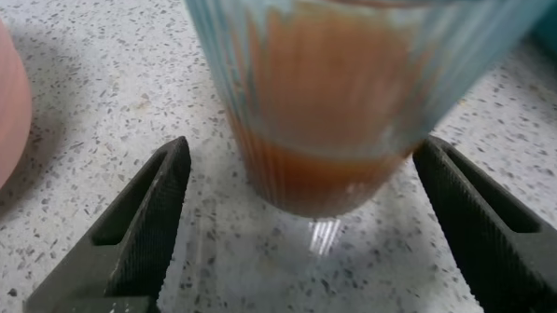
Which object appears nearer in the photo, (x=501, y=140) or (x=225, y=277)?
(x=225, y=277)

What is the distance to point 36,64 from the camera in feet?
0.61

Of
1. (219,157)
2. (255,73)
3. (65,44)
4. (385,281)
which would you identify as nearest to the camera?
(255,73)

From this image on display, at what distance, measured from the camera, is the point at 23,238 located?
0.13m

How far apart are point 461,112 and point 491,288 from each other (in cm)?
11.2

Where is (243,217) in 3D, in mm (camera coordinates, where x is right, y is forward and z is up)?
(-16, 134, -27)

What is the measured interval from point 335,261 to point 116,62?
171 mm

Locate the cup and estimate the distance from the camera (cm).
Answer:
(350, 92), 6.5 cm

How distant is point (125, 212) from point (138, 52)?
5.52 inches

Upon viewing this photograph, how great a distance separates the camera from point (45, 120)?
6.40 inches

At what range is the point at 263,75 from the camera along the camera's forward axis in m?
0.07

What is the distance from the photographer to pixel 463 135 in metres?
0.15

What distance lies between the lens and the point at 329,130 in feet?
0.24

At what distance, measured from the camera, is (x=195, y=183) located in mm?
143

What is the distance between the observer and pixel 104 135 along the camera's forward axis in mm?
157

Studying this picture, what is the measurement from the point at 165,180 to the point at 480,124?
0.16 meters

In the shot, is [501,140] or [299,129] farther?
[501,140]

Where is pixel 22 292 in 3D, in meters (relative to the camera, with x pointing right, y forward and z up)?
(-0.101, 0.118, -0.054)
